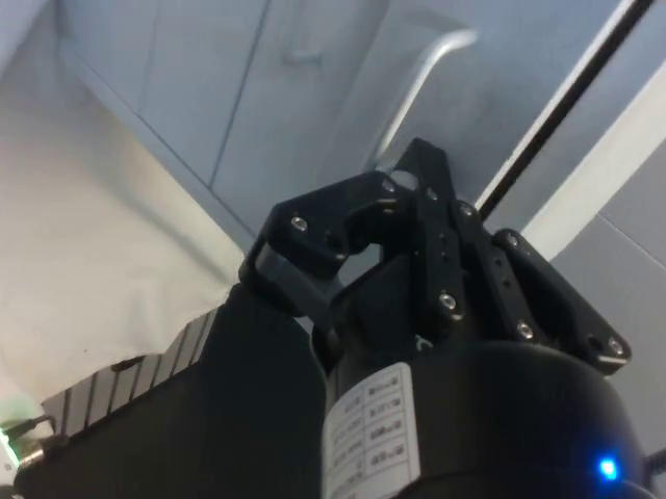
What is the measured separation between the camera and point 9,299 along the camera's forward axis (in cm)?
62.5

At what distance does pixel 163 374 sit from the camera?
1073mm

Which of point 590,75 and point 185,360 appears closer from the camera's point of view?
point 590,75

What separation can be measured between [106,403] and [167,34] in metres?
0.752

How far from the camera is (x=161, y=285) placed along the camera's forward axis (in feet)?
2.698

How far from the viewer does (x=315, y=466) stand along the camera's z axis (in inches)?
42.21

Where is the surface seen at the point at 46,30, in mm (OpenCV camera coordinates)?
(-199, -159, 439)

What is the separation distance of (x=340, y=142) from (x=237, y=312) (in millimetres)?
811

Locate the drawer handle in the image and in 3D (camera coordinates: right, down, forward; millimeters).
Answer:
(416, 87), at (34, -73, 266)

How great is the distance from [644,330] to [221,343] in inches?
30.78

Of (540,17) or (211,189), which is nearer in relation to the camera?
(540,17)

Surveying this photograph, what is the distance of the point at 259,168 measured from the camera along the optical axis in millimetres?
365

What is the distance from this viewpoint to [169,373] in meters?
1.088

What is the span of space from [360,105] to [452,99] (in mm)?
51

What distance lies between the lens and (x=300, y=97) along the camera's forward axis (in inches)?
12.73

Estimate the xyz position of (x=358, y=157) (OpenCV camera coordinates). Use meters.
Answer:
(0.011, -0.051, 0.309)

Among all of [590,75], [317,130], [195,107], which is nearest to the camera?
[590,75]

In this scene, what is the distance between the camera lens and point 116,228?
0.662m
